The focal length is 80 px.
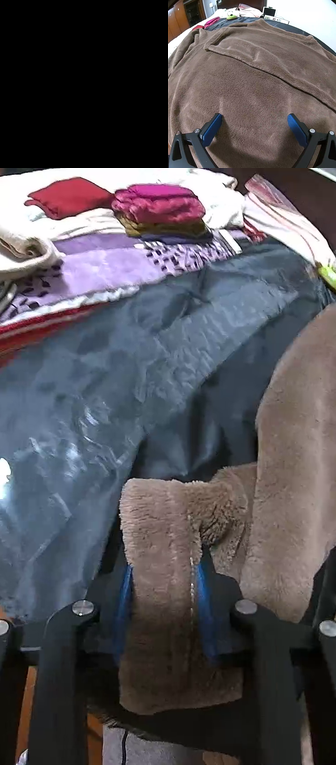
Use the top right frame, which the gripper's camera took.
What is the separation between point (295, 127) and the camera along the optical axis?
0.234ft

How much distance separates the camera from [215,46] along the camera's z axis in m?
0.181

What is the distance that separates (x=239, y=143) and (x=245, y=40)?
207mm

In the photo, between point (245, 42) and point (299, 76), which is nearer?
point (299, 76)

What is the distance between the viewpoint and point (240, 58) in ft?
0.481

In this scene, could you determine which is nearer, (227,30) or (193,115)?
(193,115)

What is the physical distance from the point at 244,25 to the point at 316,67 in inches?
11.46

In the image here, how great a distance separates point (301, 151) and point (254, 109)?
10.0 cm

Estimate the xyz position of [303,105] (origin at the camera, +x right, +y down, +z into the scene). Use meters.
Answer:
(0.080, 0.032, 0.102)

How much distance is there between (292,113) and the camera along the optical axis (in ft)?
0.322

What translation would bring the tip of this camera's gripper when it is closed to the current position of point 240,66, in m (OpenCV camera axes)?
(-0.027, -0.080, 0.017)

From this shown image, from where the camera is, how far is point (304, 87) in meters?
0.112

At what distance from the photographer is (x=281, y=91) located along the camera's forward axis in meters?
0.115

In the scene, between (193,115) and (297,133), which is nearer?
(297,133)

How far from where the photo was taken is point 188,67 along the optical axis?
15.3 centimetres

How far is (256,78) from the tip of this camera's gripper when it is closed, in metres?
0.057

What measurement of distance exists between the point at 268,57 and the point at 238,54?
6.0 centimetres

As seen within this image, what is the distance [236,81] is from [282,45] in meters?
0.138

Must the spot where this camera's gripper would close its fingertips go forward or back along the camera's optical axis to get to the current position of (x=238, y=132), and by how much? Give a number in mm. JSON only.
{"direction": "back", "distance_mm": 37}

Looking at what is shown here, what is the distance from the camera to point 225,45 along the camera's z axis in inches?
7.07

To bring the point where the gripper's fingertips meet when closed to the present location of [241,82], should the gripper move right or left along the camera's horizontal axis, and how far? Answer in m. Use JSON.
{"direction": "left", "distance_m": 0.023}

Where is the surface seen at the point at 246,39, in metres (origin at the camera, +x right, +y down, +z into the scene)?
(-0.015, -0.116, 0.185)

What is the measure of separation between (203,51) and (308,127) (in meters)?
0.292

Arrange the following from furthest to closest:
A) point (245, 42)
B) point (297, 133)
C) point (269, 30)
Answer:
point (269, 30) > point (245, 42) > point (297, 133)

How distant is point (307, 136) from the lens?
0.162 ft

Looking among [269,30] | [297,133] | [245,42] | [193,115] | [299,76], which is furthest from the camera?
[269,30]

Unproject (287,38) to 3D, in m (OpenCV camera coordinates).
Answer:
(0.096, -0.129, 0.180)
